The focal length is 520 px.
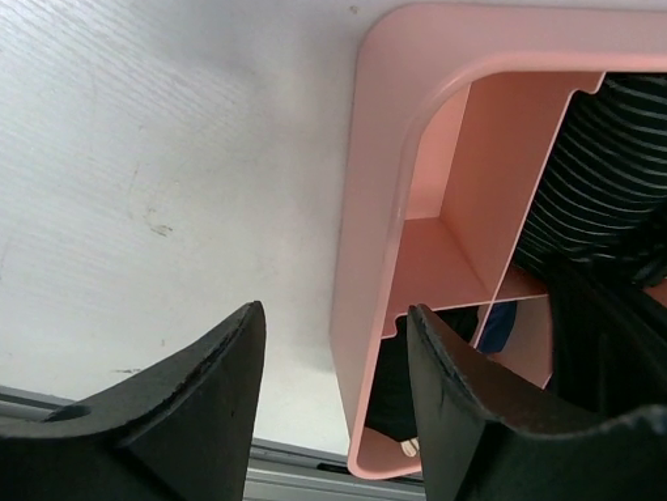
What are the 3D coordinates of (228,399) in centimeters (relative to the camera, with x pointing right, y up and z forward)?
(-2.2, -3.1, 10.7)

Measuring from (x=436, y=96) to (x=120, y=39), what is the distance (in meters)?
0.121

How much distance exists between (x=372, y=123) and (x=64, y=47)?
0.373ft

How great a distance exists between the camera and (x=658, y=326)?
178 millimetres

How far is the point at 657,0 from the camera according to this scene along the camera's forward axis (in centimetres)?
22.6

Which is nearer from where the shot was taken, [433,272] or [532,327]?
[433,272]

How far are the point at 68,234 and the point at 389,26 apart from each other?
6.56 inches

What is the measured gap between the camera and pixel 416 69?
0.503 ft

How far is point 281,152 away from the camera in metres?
0.234

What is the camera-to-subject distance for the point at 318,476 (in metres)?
0.456

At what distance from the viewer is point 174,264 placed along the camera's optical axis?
26.2 centimetres

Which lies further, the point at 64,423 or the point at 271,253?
the point at 271,253

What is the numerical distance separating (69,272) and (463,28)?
207mm

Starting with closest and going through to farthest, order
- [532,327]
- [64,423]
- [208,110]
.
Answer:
[64,423]
[208,110]
[532,327]

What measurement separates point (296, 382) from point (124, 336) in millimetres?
118

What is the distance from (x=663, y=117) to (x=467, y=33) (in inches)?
3.08

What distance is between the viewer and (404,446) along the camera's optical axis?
28.2cm

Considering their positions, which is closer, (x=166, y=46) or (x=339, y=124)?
(x=166, y=46)

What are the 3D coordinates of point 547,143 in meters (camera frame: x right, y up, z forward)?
(0.074, 0.037, 0.174)

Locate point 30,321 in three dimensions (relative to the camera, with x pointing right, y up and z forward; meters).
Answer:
(-0.153, -0.036, 0.265)

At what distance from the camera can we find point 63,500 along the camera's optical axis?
5.4 cm

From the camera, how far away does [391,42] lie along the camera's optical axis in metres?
0.180

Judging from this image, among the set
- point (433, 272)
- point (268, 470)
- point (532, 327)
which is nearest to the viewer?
point (433, 272)
